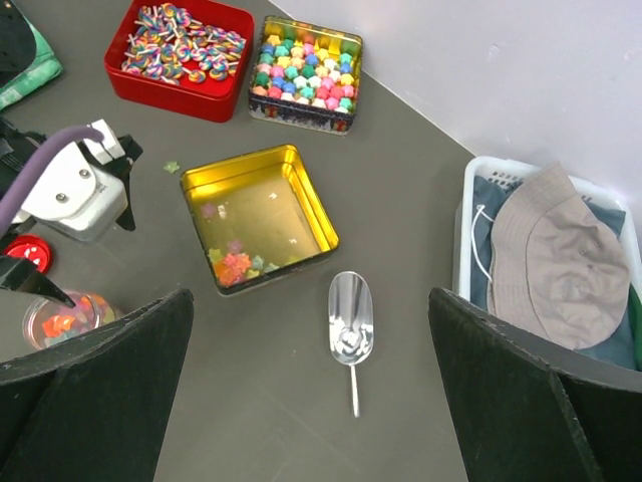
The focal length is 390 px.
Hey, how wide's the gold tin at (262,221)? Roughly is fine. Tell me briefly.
170 millimeters, roughly.

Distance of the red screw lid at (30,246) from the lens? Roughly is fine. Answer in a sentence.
The camera is 493 millimeters from the red screw lid at (30,246).

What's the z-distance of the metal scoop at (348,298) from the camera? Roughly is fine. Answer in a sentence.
It's about 503 millimeters away.

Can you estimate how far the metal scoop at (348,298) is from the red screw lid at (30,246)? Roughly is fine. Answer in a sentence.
The distance is about 410 millimeters.

